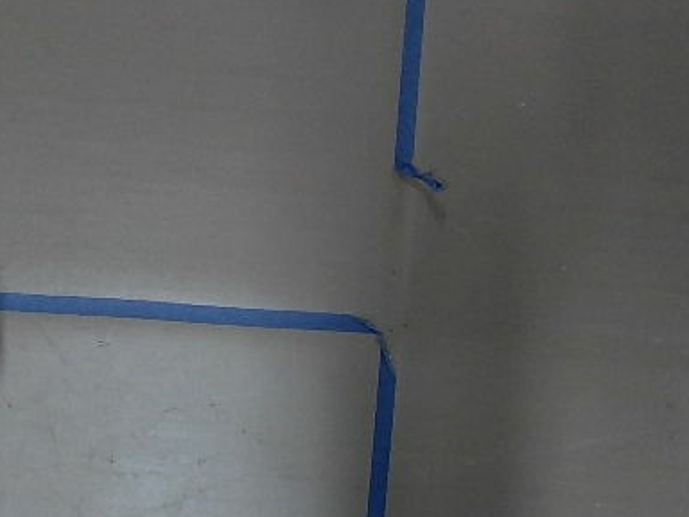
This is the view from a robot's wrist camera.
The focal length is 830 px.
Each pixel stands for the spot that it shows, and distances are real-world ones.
**Question:** Now find how far point (395,153) is from point (449,196).
**Answer:** approx. 1.5 inches

**Question:** What depth does the camera see point (139,270) at?
**Answer:** approx. 18.0 inches

**Question:** Please report the distance between the lens and point (404,332).
**Answer:** approx. 18.2 inches

**Question:** Point (261,444) is how far from the camera?
**Answer:** approx. 18.1 inches

**Question:** Work out how far point (311,209) is from the camera's viewpoint.
**Answer:** approx. 18.0 inches

**Question:** I need the actual distance from point (139,270) to point (261,444), not the on-screen one.
**Answer:** approx. 4.7 inches

